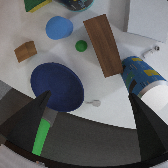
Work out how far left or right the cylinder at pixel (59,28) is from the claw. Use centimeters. Estimate: 6.0 centimeters to the left.
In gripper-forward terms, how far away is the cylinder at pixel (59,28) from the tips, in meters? I'd say 0.080 meters.
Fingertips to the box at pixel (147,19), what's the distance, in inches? I estimate 6.8 inches.
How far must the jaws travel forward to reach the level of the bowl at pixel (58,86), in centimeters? Approximately 11.7 centimeters.
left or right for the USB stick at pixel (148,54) The answer is right.
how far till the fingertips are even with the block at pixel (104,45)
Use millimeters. 75 millimeters from the fingertips.
